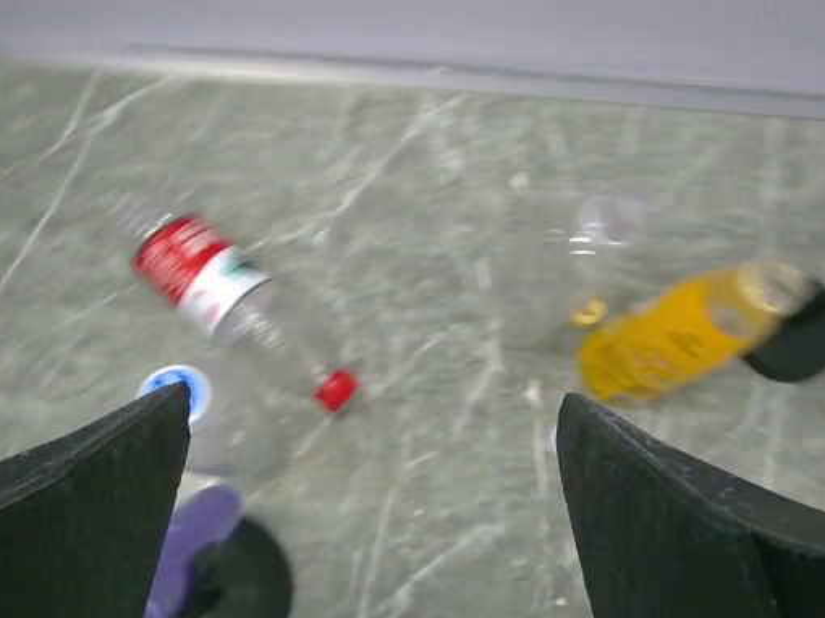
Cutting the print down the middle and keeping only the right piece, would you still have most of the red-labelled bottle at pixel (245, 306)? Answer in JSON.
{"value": "no"}

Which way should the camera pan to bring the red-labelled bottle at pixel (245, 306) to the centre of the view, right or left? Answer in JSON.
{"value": "left"}

